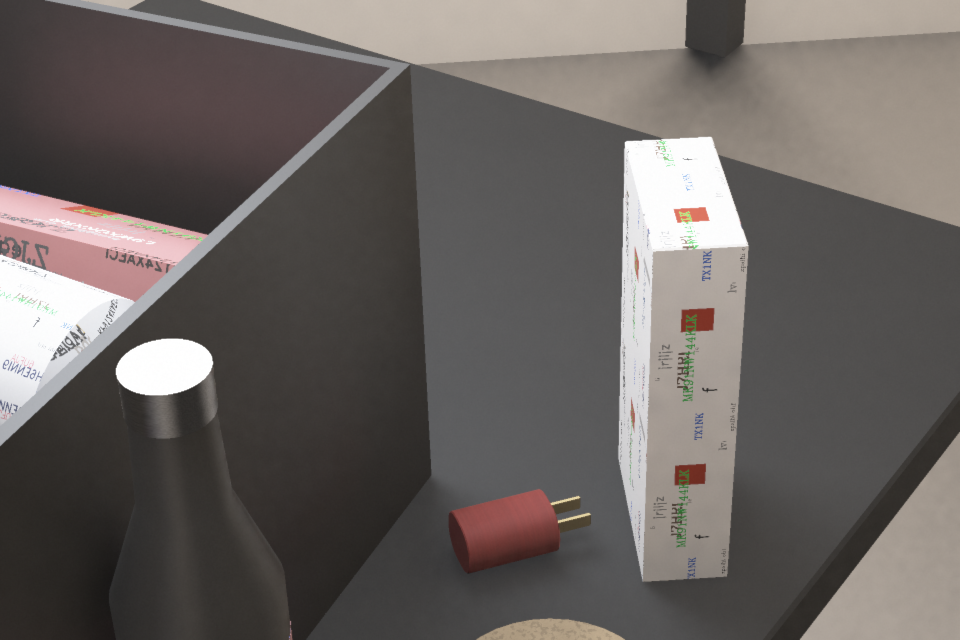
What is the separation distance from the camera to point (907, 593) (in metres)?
2.173

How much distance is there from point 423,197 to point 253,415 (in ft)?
1.365

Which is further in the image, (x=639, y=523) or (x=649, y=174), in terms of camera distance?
(x=639, y=523)

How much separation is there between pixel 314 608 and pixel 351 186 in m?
0.190

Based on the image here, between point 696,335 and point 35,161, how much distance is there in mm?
340

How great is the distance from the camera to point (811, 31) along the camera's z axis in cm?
333.5

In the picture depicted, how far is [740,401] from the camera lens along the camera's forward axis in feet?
3.120

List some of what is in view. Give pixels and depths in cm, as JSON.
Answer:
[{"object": "plug", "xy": [510, 529], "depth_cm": 84.1}]

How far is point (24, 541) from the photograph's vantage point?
603 mm

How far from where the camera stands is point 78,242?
77.3 cm

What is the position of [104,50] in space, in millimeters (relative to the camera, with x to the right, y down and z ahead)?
(-168, -121, 846)

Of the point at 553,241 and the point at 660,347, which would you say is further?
the point at 553,241

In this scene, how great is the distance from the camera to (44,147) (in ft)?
2.938

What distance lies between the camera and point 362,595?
2.759ft

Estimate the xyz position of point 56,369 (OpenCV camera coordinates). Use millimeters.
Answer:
(-147, 17, 654)

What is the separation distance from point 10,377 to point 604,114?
2.539m

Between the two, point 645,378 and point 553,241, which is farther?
point 553,241

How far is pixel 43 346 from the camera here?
0.656 m
